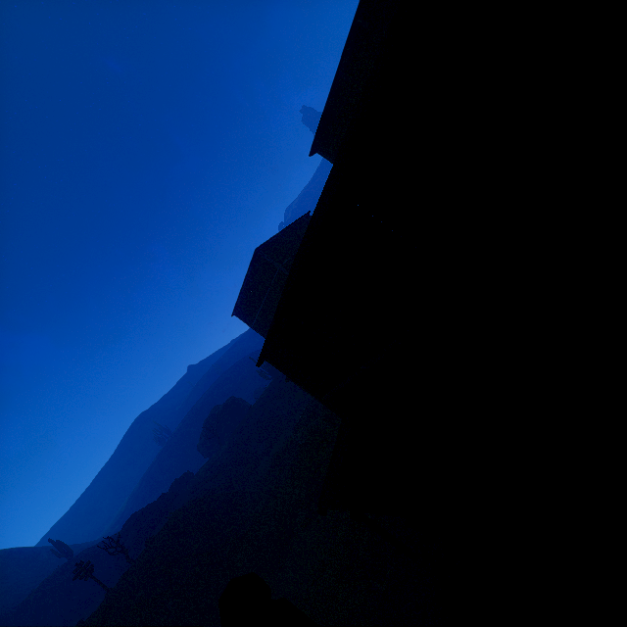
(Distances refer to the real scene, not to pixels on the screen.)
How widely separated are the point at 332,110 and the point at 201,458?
71412 millimetres

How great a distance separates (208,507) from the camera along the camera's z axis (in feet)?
89.6

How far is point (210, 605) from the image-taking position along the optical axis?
17.4 metres

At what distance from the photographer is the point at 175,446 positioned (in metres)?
71.9

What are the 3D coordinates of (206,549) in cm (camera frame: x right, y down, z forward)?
(-753, 1653, 2200)

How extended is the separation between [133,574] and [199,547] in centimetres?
491

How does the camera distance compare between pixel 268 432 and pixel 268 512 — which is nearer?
pixel 268 512

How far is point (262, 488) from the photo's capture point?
2680 cm

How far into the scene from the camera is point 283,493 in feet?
66.2

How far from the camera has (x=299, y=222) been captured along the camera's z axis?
89.2 feet

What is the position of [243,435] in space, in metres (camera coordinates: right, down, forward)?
(-9.38, 16.34, 42.00)

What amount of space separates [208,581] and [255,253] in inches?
839

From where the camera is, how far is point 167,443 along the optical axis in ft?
246

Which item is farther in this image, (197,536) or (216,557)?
(197,536)

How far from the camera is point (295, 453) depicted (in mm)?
24797

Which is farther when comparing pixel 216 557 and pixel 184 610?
pixel 216 557

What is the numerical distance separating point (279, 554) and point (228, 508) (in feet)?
33.2

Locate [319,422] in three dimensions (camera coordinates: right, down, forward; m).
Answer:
(0.43, 7.42, 21.30)

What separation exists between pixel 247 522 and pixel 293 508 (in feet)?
22.5

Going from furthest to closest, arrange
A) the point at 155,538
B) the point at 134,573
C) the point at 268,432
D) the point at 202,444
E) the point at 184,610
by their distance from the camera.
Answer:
1. the point at 202,444
2. the point at 268,432
3. the point at 155,538
4. the point at 134,573
5. the point at 184,610

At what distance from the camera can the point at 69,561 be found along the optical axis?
131ft

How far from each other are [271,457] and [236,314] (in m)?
17.4

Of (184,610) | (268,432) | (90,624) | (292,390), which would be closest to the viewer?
(184,610)
